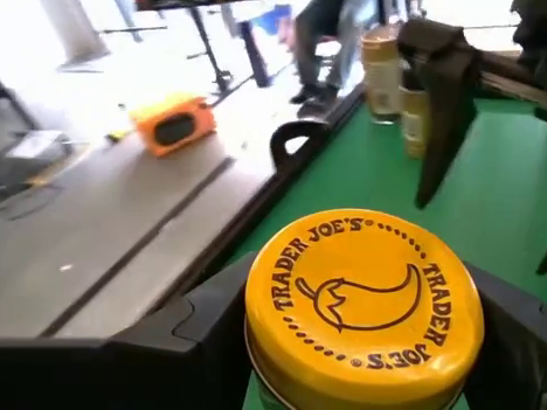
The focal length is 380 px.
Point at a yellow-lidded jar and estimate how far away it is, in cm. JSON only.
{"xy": [364, 304], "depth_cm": 7.4}
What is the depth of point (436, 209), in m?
0.370
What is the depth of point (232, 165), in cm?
207.5
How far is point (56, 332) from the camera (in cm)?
141.0
